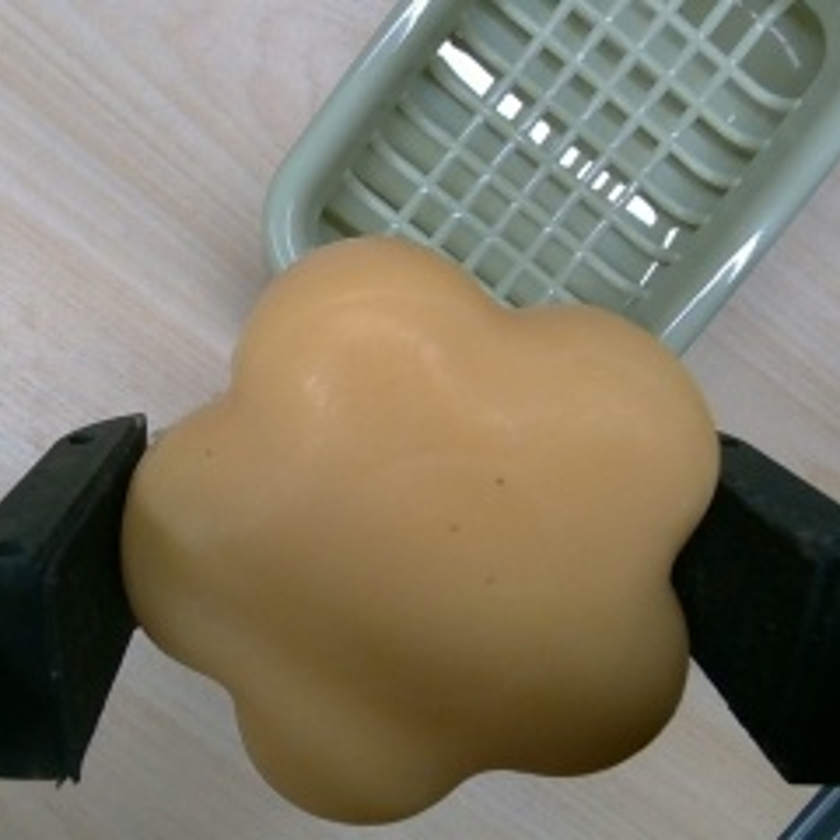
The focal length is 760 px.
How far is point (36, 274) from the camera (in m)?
0.181
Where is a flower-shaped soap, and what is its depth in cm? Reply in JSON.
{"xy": [411, 516], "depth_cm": 7.3}
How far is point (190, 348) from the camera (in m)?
0.183
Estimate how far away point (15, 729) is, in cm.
6.9
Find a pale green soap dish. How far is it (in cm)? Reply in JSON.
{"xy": [596, 141], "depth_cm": 17.0}
